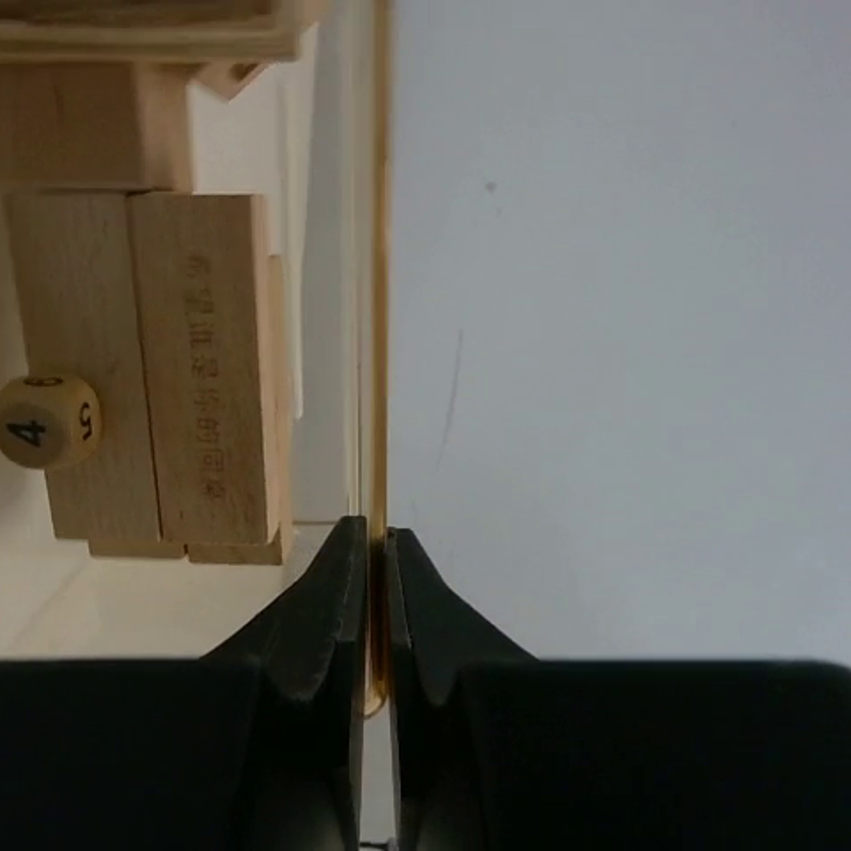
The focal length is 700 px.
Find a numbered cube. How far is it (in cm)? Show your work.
Location: (45, 415)
Endpoints: (46, 376), (46, 468)
Span in pixels = 468 − 376 = 92 px
True span ≈ 1.8 cm
Depth = focal length × true span ÷ span in pixels = 700 × 1.8 ÷ 92 = 13.7 cm
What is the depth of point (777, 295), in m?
0.514
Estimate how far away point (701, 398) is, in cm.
54.7
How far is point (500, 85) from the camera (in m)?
0.477
